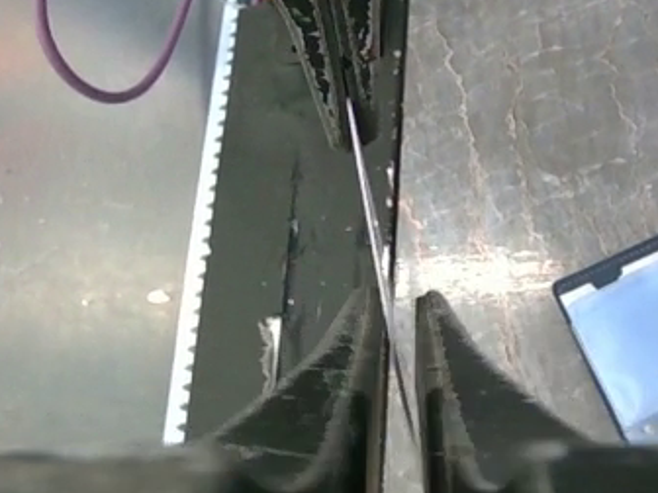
From where this photo was taken, how far away is pixel (422, 224)?
A. 589 millimeters
B. 297 millimeters
C. 418 millimeters
D. 829 millimeters
=> C
What depth would a depth sensor at the camera report for pixel (165, 411)?
A. 448 millimeters
B. 776 millimeters
=> A
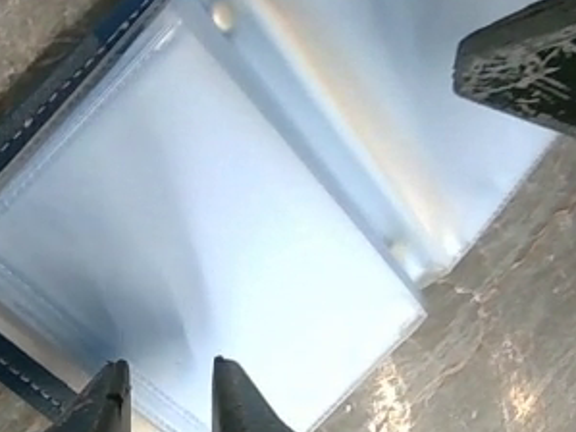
From where this photo was taken, how far away is pixel (104, 128)?
A. 133 millimeters
B. 71 millimeters
=> A
What depth would a depth sensor at the camera report for pixel (226, 137)?
A. 146 millimeters
B. 96 millimeters
C. 63 millimeters
=> A
